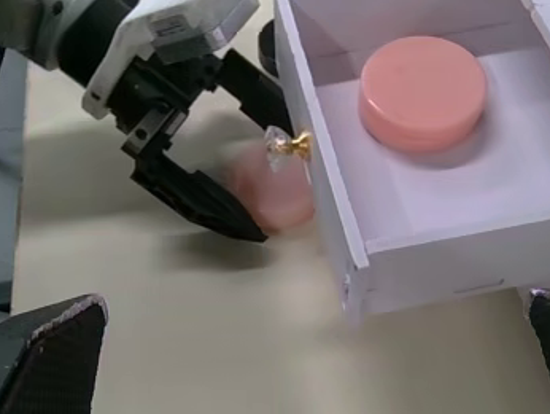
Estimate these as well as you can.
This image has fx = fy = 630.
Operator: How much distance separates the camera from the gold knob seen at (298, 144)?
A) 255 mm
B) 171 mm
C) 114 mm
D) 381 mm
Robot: A)
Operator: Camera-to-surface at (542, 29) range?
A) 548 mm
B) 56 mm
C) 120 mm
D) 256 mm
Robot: D)
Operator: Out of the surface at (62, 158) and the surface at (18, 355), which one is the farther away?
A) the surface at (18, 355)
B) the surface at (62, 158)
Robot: B)
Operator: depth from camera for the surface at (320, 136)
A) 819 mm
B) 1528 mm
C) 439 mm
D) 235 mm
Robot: D)
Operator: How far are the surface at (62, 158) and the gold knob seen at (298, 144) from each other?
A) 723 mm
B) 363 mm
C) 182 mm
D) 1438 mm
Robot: C)
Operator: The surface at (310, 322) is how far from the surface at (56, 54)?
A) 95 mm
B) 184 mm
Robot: B)
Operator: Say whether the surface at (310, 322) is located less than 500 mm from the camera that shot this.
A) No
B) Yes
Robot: B)
